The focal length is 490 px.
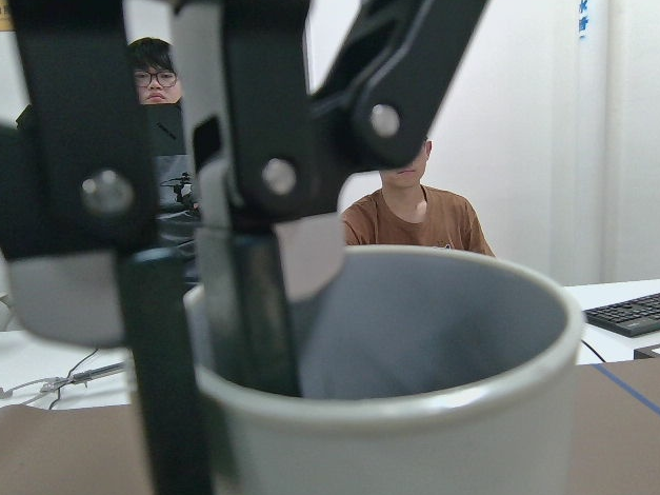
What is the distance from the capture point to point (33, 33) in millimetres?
71

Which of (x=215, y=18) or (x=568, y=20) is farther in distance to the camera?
(x=568, y=20)

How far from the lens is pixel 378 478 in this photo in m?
0.075

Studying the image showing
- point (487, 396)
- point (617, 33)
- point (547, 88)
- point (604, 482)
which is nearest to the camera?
point (487, 396)

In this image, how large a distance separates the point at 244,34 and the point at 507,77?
2.698 meters

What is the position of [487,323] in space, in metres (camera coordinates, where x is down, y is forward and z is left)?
(0.021, 0.133, -0.043)

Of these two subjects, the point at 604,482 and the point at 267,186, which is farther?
the point at 604,482

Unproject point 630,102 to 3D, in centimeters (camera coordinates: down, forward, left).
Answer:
(-63.3, 211.8, -131.0)

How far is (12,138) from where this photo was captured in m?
0.076

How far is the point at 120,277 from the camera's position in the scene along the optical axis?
0.273 feet

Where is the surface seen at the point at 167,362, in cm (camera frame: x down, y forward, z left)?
(2.1, 8.7, 2.9)

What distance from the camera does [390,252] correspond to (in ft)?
0.512

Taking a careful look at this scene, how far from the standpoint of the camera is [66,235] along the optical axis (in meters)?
0.080

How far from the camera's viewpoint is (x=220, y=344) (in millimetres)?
100

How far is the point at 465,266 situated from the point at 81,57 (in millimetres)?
108

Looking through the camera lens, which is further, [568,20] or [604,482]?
[568,20]

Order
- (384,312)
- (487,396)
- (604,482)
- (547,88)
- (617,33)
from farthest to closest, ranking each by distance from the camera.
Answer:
(547,88)
(617,33)
(604,482)
(384,312)
(487,396)

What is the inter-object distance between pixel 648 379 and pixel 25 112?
705mm

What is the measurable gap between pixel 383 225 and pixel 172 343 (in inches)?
56.26

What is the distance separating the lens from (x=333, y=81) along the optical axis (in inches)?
4.35

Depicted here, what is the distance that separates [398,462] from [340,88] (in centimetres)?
7.7

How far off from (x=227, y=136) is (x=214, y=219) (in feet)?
0.057

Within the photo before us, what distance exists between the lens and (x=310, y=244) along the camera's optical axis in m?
0.095
